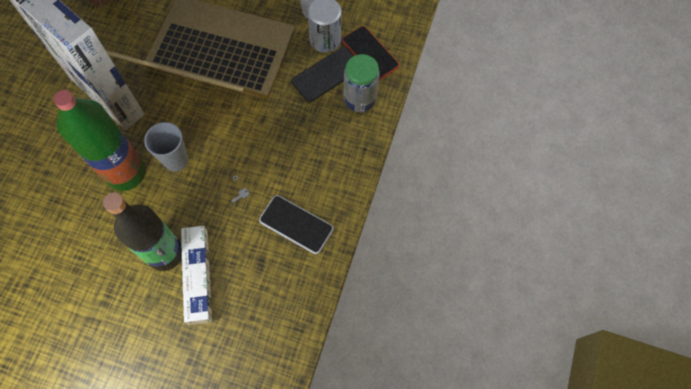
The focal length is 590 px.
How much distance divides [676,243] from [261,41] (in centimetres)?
155.1

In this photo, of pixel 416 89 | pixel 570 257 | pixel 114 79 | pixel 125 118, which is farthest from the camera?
pixel 416 89

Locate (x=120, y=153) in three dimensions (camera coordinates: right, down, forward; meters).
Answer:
(-0.433, -0.078, 1.143)

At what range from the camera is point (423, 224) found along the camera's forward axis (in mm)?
2024

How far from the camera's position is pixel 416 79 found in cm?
223.1

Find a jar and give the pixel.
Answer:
(361, 82)

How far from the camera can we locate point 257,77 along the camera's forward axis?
53.21 inches

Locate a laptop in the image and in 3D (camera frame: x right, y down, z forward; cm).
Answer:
(219, 47), at (-29.3, -34.2, 137.9)

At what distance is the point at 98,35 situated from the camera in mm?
1401

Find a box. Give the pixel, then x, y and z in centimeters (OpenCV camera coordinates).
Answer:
(196,275), at (-29.2, 15.9, 115.8)

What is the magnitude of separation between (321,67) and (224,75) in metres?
0.224

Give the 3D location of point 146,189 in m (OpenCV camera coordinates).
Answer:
(-0.424, -0.011, 1.262)

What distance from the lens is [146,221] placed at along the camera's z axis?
1013 millimetres

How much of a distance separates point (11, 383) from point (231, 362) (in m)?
0.414

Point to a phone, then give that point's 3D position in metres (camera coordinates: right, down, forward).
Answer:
[372, 48], at (0.062, -0.342, 1.389)

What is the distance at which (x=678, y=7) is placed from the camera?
7.772 feet

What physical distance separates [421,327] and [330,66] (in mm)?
936

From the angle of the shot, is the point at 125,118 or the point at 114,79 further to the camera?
the point at 125,118

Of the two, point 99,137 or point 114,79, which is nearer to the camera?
point 99,137

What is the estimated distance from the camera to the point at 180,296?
1.180m

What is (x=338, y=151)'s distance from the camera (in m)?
1.300
